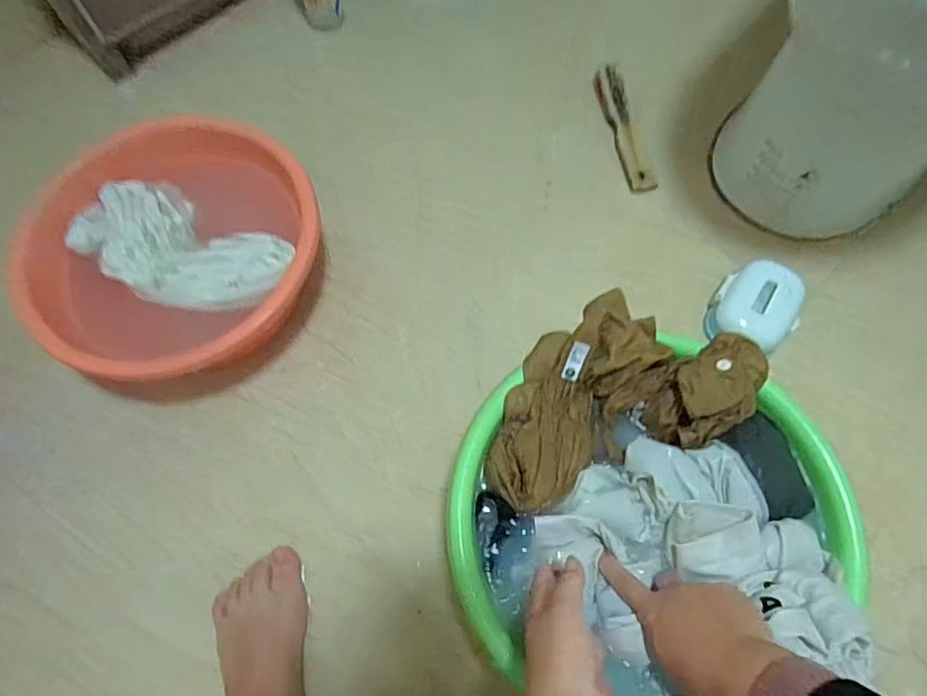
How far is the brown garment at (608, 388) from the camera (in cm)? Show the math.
Opposite edges: (483, 477), (768, 360)
Actual span ≈ 30.3 cm
Span in pixels = √((768 − 483)² + (477 − 360)²) = 308 px
Focal length ≈ 550 px
Distance = focal length × actual span / span in pixels = 550 × 30.3 / 308 = 54.1 cm
